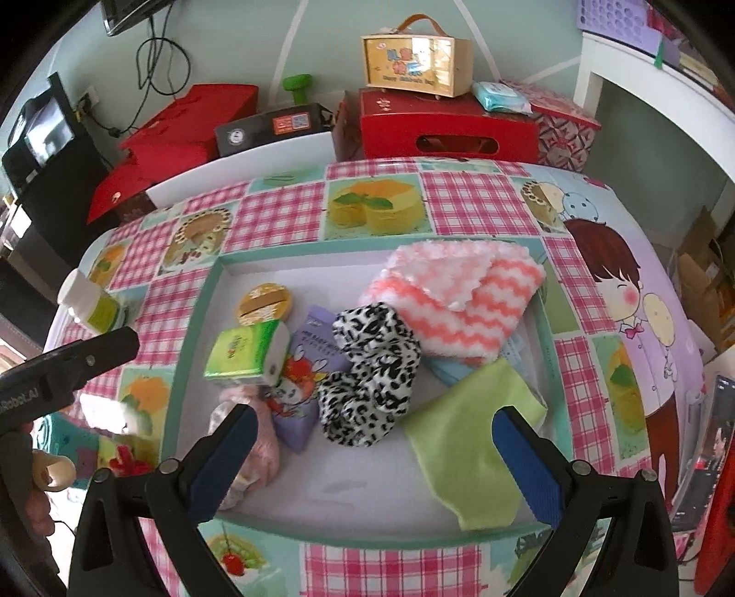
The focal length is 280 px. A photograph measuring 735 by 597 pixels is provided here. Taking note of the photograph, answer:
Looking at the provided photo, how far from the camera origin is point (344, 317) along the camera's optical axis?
171mm

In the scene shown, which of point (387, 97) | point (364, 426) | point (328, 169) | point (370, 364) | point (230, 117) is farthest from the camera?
point (387, 97)

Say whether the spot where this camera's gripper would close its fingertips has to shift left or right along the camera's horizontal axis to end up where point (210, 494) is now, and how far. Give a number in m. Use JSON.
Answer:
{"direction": "left", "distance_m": 0.050}

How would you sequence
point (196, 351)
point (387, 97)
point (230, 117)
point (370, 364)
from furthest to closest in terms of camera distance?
1. point (387, 97)
2. point (230, 117)
3. point (196, 351)
4. point (370, 364)

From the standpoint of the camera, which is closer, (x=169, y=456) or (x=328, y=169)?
(x=169, y=456)

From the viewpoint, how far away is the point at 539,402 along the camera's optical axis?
147 mm

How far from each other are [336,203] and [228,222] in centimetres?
15.0

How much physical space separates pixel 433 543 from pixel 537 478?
0.344 ft

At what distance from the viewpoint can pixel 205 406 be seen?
20.3 cm

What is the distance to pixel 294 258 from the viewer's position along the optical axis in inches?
9.99

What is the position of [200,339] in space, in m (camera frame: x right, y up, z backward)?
(-0.157, -0.014, -0.224)

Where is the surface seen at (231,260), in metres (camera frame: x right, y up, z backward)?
(-0.141, 0.064, -0.253)

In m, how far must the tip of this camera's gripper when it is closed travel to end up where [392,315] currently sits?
0.050

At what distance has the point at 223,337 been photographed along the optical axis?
205mm

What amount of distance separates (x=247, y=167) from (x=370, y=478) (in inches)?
18.83

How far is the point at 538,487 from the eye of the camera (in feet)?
0.212

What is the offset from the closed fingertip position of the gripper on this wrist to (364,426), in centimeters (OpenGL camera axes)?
(-0.6, -2.2, -2.6)

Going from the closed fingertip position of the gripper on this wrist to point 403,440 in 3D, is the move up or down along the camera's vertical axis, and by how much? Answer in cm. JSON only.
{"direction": "down", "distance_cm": 4.2}

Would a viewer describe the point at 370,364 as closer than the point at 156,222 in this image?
Yes

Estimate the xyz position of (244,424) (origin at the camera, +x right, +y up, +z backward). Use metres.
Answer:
(-0.047, -0.037, -0.091)

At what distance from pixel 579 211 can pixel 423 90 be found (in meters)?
0.371

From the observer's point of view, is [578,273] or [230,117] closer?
[578,273]

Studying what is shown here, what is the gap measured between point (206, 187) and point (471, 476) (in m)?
0.565

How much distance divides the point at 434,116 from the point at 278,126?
257 mm

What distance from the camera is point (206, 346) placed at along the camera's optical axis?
22.8 centimetres

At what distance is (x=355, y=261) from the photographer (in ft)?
0.841

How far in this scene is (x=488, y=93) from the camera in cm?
35.5
